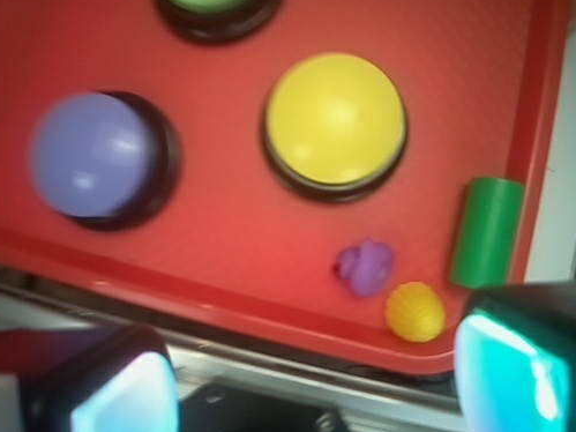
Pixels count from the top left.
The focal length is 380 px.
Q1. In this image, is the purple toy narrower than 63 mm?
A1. Yes.

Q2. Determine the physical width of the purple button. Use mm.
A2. 80 mm.

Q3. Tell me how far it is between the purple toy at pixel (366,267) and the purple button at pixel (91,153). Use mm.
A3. 161 mm.

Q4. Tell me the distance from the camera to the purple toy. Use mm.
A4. 204 mm.

